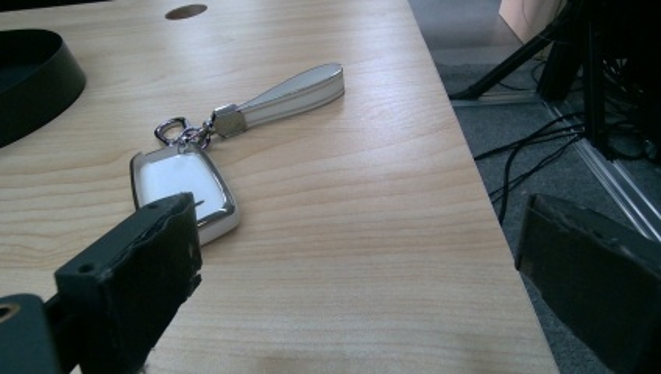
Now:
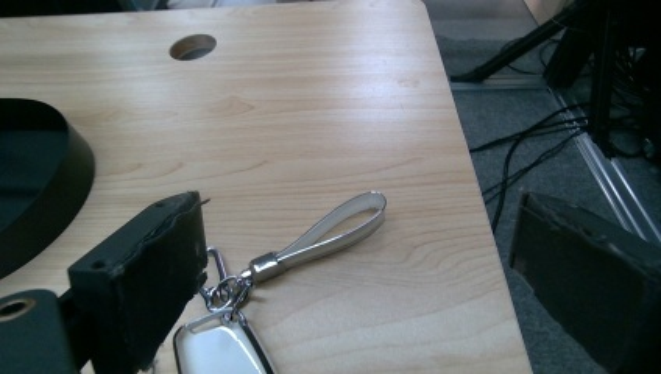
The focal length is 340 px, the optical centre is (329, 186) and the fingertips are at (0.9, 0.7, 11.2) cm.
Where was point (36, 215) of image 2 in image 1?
[21, 95]
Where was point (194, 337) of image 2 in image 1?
[150, 165]
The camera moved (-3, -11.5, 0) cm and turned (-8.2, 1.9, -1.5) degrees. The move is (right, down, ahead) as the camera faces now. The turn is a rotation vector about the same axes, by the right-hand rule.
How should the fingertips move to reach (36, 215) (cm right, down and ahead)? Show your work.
Same point in image 1: (21, 95)
Lens distortion: small
Corrected for the turn = (21, 95) rotated by (8.2, -1.9, 1.5) degrees = (-14, 27)
Shift in y = 27 − 215 = -188 px
Pixels from centre = 27 − 186 = -159 px
Depth = (focal length × move down − pixels from centre × move ahead) / shift = (340 × (-11.5) − (-159) × 0) / (-188) = (-3910 − 0) / (-188) = -3910 / (-188) = 20.8 cm
Right of the camera ≈ -18.1 cm
Down from the camera ≈ 1.8 cm
From the fingertips = (right, down, depth) − fingertips = (-18.1, 1.8, 20.8) − (0.9, 0.7, 11.2) = (-19.0, 1.1, 9.6) cm
Would closing now pinch that exact spot? no
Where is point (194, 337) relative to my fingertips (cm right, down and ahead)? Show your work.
Same point in image 1: (150, 165)
Lens distortion: small
Corrected for the turn = (150, 165) rotated by (8.2, -1.9, 1.5) degrees = (133, 109)
Shift in y = 109 − 337 = -228 px
Pixels from centre = 109 − 186 = -77 px
Depth = (focal length × move down − pixels from centre × move ahead) / shift = (340 × (-11.5) − (-77) × 0) / (-228) = (-3910 − 0) / (-228) = -3910 / (-228) = 17.1 cm
Right of the camera ≈ -6.9 cm
Down from the camera ≈ 7.7 cm
From the fingertips = (right, down, depth) − fingertips = (-6.9, 7.7, 17.1) − (0.9, 0.7, 11.2) = (-7.8, 7.0, 5.9) cm
Would closing now pinch that exact spot? no
